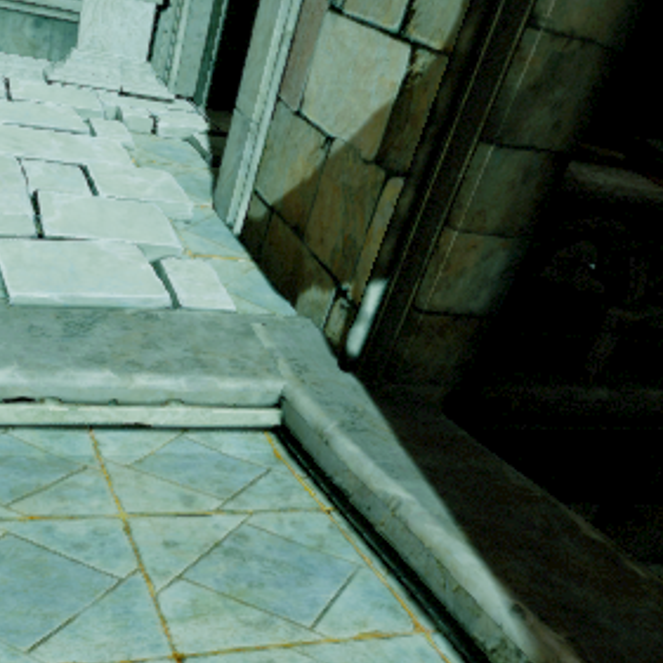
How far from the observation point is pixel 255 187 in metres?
5.38

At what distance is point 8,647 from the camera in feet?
6.81

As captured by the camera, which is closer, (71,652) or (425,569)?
(71,652)

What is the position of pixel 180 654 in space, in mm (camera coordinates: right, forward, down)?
(-470, 2254, 1006)

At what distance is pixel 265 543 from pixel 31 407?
3.86 feet

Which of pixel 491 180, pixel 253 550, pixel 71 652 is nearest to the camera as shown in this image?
pixel 71 652

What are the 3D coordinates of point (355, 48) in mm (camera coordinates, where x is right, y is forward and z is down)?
(99, 4292, -1540)

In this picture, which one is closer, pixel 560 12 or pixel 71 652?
pixel 71 652

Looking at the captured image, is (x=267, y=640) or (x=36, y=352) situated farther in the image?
(x=36, y=352)

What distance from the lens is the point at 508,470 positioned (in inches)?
135

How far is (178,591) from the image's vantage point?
8.34 ft

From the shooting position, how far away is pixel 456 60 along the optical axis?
3408 millimetres

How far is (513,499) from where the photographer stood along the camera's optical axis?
124 inches

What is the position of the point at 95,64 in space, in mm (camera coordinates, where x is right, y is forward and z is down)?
(-2461, 7642, -2754)

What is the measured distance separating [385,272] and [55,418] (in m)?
1.74

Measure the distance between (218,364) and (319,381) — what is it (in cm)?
53

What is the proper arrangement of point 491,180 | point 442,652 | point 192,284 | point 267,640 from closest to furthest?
point 267,640
point 442,652
point 491,180
point 192,284

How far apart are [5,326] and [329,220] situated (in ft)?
6.31

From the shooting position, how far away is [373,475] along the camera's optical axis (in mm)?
3080

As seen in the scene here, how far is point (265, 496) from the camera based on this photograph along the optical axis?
131 inches

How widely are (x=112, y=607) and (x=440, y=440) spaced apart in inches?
69.1

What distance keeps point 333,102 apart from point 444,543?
8.99 feet

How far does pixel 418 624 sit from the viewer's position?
8.95 feet
